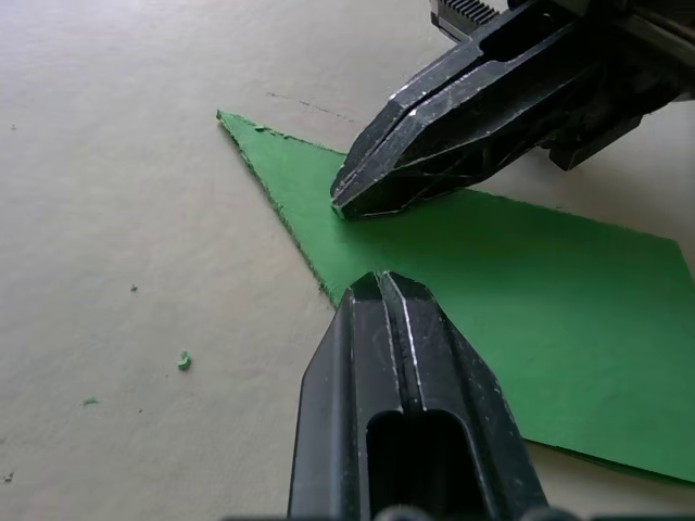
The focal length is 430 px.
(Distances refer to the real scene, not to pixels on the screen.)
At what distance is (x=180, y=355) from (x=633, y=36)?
0.12 metres

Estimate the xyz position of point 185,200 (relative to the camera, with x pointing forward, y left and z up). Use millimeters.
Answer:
(114, 44, 16)

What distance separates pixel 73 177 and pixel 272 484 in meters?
0.09

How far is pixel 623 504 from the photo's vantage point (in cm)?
9.0

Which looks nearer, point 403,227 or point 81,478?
point 81,478

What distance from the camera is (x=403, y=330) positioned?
2.76 inches

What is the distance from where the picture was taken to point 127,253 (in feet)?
0.34

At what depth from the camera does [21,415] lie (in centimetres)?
8.0

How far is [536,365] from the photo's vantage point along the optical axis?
0.334ft

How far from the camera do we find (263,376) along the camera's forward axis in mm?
93

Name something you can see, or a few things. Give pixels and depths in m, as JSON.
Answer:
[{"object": "narrow pointed wedge", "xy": [521, 293], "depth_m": 0.112}]

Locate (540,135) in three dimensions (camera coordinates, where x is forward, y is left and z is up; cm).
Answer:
(11.4, -5.2, 3.3)

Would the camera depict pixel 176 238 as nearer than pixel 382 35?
Yes

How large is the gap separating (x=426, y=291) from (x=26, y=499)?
0.08 meters

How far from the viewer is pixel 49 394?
0.08 meters

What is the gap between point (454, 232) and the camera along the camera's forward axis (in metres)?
0.12

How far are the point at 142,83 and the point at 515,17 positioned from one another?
0.11 metres
